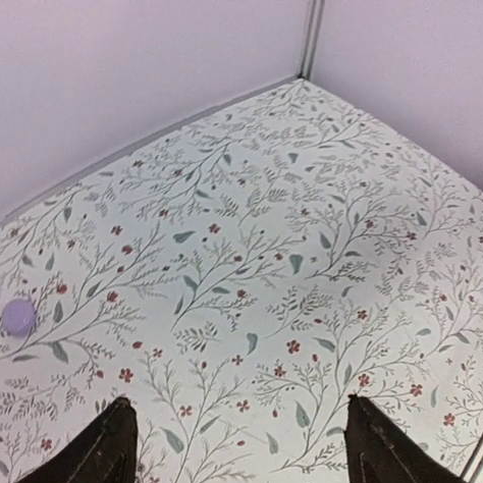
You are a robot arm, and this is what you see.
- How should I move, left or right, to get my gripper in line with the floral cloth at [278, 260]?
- Right, as far as I can tell.
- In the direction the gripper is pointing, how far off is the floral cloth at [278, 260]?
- Still 35.2 cm.
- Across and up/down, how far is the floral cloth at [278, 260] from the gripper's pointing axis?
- Go 5.0 cm right and 14.1 cm down.
